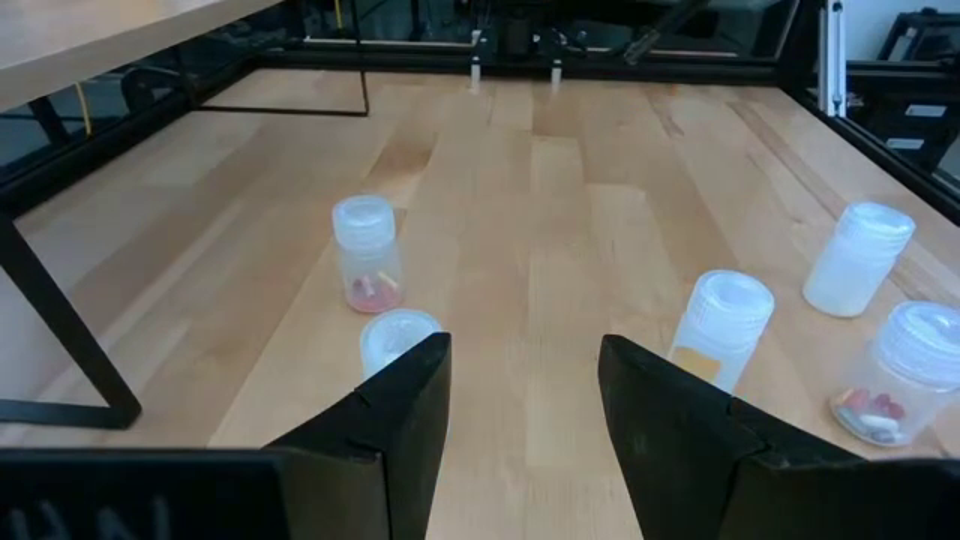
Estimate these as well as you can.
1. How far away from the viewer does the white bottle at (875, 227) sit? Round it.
10 inches
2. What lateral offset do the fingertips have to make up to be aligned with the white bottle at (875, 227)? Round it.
right 8 inches
